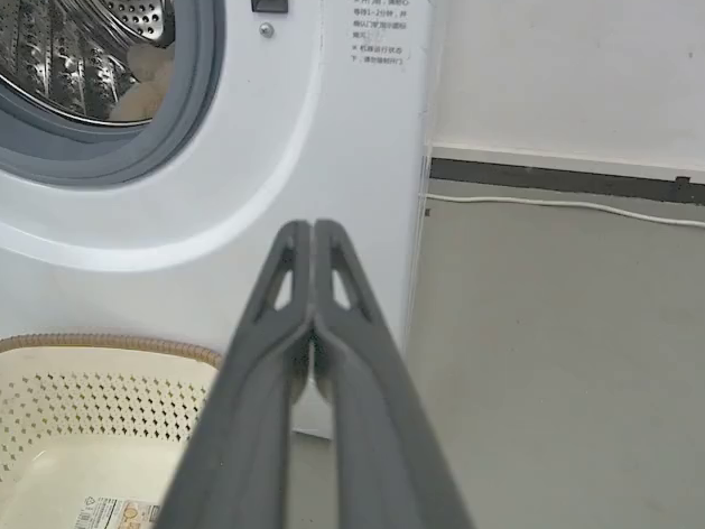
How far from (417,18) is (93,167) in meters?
0.287

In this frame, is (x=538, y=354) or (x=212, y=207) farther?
(x=538, y=354)

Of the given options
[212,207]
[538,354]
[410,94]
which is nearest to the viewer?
[410,94]

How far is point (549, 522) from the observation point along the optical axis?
22.74 inches

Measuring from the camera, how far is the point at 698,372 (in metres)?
0.701

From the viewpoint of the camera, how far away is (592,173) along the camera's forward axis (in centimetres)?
90.0

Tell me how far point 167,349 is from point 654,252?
0.702 m

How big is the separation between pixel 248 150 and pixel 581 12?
596 millimetres

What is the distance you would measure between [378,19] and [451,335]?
1.697 feet

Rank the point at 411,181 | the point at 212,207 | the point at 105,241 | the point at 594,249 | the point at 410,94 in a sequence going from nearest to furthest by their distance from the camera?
the point at 410,94 < the point at 411,181 < the point at 212,207 < the point at 105,241 < the point at 594,249

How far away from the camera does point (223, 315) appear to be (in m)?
0.482

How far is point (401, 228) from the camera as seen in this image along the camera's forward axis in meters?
0.379

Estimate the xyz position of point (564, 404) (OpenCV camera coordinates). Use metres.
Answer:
(0.238, 0.157, 0.669)

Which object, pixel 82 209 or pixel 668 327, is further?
pixel 668 327

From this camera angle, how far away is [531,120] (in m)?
0.871

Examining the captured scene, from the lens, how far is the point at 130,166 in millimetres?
413

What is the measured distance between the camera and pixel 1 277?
520 millimetres

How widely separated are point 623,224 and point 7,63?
0.865m

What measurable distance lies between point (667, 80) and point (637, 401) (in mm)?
449

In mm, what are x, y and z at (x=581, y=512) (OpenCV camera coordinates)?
(222, 242, 585)

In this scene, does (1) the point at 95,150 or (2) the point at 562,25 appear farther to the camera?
(2) the point at 562,25

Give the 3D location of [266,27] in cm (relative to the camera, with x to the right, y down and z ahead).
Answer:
(-5.2, -14.3, 31.5)

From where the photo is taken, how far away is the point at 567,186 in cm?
92.9
